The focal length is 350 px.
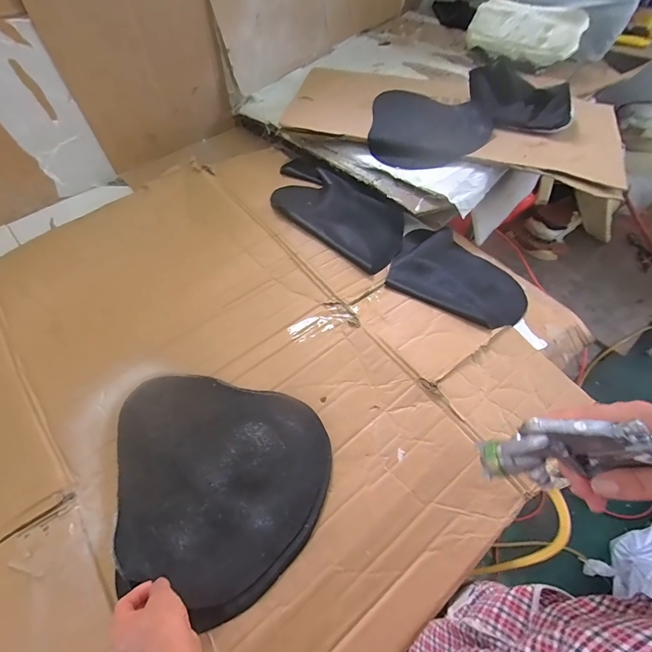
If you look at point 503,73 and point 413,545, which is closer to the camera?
point 413,545

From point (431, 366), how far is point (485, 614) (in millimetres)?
354

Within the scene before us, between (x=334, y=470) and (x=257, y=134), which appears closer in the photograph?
(x=334, y=470)

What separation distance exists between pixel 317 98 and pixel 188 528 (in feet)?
3.502

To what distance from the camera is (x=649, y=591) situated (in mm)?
950

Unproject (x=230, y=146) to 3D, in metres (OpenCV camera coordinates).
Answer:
(-0.297, -0.559, 1.102)

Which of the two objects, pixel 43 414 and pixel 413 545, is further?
pixel 43 414

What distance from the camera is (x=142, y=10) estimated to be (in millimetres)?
843

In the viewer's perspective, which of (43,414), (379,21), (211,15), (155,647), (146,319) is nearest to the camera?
(155,647)

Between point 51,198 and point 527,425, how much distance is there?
1.194m

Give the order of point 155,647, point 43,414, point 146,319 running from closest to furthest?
point 155,647, point 43,414, point 146,319

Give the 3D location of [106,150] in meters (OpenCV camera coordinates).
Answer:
(-0.600, -0.479, 0.964)

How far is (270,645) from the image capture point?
45.3 cm

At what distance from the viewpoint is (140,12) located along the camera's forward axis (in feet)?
2.764

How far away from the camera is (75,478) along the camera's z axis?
0.563 meters

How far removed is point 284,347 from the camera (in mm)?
673

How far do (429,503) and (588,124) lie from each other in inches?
39.92

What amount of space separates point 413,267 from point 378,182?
256 millimetres

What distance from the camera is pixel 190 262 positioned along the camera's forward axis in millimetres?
783

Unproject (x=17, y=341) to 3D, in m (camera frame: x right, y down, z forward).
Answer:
(-0.583, 0.030, 0.667)

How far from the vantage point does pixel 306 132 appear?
0.949 meters

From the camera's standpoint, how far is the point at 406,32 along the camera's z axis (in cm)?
121.2

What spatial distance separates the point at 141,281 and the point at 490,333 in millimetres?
723
